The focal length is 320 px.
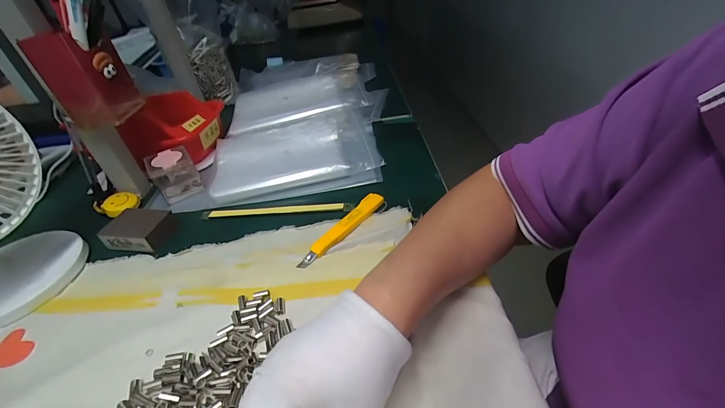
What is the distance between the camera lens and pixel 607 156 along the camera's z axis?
229mm

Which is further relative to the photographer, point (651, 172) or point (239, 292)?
point (239, 292)

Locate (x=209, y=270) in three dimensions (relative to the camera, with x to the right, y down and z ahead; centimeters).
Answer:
(-16.6, 7.2, 34.6)

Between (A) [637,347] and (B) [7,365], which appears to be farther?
(B) [7,365]

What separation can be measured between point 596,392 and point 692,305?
0.254 ft

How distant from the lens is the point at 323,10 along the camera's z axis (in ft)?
4.11

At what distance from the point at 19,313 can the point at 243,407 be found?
0.30m

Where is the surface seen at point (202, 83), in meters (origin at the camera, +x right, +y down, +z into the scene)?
(-0.362, -0.272, 0.722)

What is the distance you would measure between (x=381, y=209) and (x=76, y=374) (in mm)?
321

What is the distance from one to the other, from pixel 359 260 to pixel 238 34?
153.8 centimetres

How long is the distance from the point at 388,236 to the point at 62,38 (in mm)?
396

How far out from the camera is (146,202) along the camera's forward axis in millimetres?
488

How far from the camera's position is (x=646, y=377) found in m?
0.18

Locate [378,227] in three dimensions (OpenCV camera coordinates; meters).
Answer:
(0.019, 0.028, 0.377)

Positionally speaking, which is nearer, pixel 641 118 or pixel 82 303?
pixel 641 118

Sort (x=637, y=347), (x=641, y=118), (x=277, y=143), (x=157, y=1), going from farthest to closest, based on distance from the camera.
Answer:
(x=157, y=1)
(x=277, y=143)
(x=641, y=118)
(x=637, y=347)

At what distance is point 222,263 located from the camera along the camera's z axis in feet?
1.16

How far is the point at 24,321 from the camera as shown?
1.040ft

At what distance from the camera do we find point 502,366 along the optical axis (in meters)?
0.23

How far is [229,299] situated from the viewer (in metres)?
0.31

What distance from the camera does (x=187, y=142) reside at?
19.42 inches

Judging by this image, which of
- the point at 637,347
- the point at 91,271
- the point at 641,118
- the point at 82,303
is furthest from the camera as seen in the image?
the point at 91,271

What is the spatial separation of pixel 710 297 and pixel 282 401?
230mm
